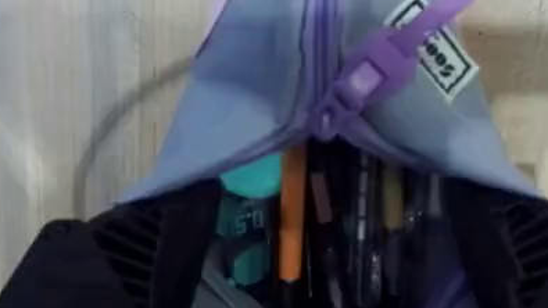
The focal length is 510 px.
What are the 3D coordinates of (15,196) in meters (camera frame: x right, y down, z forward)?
(-0.126, 0.021, 0.266)

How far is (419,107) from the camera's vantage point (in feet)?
0.617

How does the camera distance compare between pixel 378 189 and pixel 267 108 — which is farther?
pixel 378 189

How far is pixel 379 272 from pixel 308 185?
5.0cm

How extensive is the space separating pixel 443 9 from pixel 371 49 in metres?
0.033

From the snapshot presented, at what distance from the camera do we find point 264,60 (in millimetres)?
199

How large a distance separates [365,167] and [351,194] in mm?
14

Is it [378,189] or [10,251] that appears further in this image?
[10,251]

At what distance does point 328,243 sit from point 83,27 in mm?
147

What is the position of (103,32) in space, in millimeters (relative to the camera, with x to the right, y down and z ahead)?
(-77, -55, 240)

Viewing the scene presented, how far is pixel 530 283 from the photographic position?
0.124m

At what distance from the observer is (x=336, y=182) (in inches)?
8.77

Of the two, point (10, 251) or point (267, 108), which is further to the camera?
point (10, 251)

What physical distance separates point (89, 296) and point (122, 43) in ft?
0.477

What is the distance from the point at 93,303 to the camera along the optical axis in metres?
0.121

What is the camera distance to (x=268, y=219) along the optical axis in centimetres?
23.2

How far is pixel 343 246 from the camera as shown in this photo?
223mm

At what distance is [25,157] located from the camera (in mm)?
260

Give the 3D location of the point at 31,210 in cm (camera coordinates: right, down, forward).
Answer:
(-11.9, 2.8, 26.7)

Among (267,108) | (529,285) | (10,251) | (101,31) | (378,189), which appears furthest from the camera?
(10,251)

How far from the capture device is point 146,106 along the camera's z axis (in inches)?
9.67

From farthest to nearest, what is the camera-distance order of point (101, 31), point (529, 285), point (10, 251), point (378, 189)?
1. point (10, 251)
2. point (101, 31)
3. point (378, 189)
4. point (529, 285)

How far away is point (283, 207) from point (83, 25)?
0.402 feet
